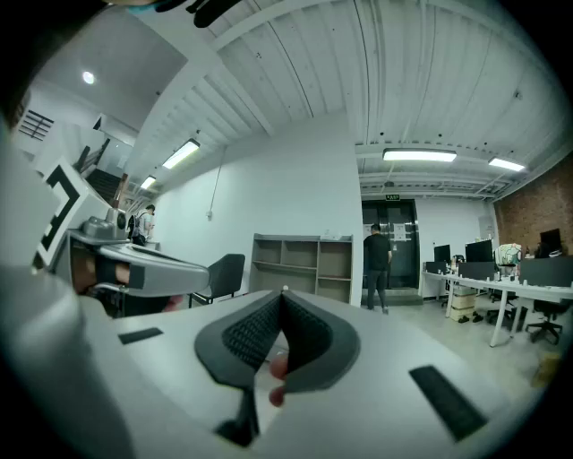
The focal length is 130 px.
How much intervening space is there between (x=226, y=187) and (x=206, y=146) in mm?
1150

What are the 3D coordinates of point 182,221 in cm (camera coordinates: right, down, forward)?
(-196.7, -7.7, 221.2)

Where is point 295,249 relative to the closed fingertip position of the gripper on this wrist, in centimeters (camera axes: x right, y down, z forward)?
(10.4, 16.3, 110.9)

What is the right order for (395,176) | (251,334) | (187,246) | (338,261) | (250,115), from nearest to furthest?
(251,334) < (338,261) < (250,115) < (187,246) < (395,176)

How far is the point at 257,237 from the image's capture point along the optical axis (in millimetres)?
1280

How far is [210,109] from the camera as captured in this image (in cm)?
137.5

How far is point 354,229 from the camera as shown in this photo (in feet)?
3.414

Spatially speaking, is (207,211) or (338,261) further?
(207,211)

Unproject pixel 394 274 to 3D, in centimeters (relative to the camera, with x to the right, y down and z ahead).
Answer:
(277.3, 124.2, 277.3)

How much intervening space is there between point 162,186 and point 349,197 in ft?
17.057

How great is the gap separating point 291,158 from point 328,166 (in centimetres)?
44.2

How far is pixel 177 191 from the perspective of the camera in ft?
8.572

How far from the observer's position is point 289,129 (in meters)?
1.565

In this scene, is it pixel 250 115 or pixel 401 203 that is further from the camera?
pixel 401 203

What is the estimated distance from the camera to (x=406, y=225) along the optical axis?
2.863 metres

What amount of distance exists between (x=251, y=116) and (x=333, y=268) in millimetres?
2177

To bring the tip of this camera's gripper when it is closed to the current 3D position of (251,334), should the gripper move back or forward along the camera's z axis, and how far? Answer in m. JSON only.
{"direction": "back", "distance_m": 0.035}

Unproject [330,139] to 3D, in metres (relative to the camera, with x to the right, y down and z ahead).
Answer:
(0.500, -0.950, 1.293)

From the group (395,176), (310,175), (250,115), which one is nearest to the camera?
(310,175)

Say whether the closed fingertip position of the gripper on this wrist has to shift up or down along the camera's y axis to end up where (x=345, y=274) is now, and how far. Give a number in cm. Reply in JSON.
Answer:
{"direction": "down", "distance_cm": 33.8}

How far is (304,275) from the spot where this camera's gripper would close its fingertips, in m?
1.104

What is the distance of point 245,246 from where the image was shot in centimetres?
145.3

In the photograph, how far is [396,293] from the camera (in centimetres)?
256.0

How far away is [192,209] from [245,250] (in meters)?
1.520

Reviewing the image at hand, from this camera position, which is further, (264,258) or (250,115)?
(250,115)

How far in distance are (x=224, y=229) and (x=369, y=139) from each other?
2531mm

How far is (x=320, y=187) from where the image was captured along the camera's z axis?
1.229 metres
